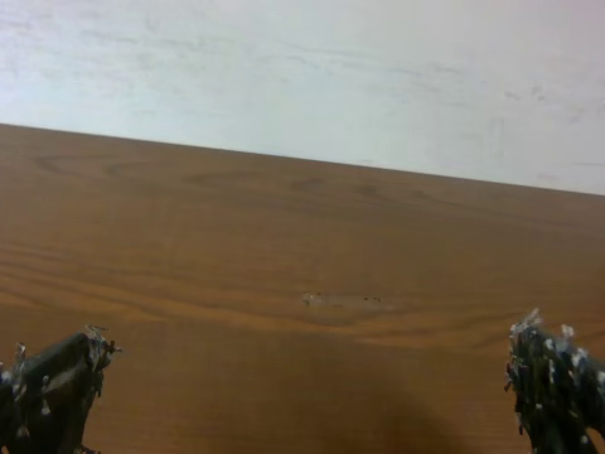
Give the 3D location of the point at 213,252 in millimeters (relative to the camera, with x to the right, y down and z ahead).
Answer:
(-87, 25, 399)

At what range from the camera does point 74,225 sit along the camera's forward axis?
410 millimetres

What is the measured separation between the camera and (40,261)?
0.359m

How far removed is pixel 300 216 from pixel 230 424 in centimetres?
26.3

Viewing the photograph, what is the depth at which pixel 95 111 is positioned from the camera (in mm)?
587

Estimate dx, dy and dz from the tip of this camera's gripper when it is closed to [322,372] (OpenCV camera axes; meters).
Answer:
(0.015, 0.071, 0.202)

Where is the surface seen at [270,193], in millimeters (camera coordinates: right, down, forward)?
(-41, -42, 515)

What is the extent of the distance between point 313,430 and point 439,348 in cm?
13.0

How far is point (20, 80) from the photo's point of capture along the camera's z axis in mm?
567

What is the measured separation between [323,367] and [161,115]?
447mm

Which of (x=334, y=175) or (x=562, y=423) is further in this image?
(x=334, y=175)

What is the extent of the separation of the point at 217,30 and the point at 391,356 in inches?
17.79

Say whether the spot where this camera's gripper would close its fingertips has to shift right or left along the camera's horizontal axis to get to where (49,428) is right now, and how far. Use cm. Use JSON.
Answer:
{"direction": "left", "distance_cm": 5.0}

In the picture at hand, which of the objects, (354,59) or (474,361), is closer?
(474,361)

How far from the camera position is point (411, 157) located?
0.613 m

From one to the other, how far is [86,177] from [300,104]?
296 mm

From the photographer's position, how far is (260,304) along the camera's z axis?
347 mm

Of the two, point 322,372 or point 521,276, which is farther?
point 521,276

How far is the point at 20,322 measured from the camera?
30.1 cm

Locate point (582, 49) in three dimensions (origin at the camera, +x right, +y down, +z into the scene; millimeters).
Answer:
(369, -233, 535)

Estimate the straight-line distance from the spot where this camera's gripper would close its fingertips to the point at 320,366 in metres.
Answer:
0.218

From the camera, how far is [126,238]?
1.319 feet

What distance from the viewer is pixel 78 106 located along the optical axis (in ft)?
1.913

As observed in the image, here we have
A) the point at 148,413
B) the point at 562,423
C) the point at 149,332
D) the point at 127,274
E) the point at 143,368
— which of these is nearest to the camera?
the point at 562,423

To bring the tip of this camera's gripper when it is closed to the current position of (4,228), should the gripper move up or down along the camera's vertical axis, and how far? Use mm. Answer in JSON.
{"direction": "up", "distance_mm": 32}

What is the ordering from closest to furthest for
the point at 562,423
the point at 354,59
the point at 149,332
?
the point at 562,423, the point at 149,332, the point at 354,59

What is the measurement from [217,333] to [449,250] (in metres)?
0.273
